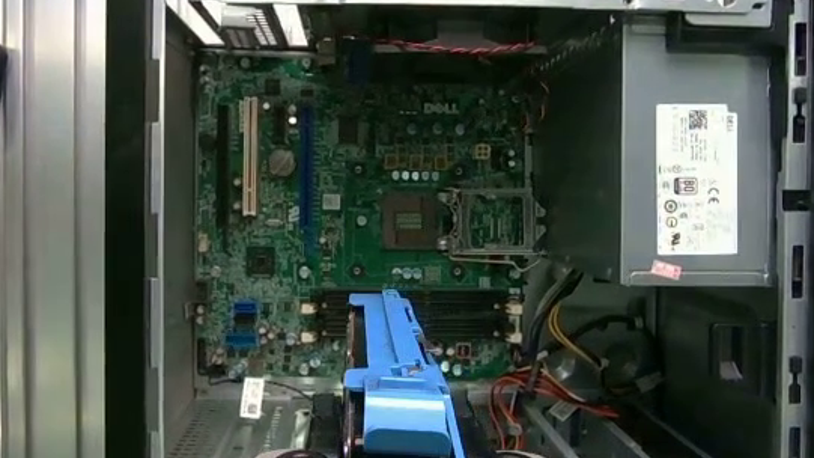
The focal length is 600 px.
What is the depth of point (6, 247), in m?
0.46
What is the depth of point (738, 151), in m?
0.30
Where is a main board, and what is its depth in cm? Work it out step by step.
Location: (376, 172)
Opposite edges: (196, 216), (537, 216)
Apparent span = 537 - 196 = 341 px
Actual span ~ 24.8 cm
Depth = focal length * actual span / apparent span = 600 * 24.8 / 341 = 43.6 cm
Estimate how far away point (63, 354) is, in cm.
46.1
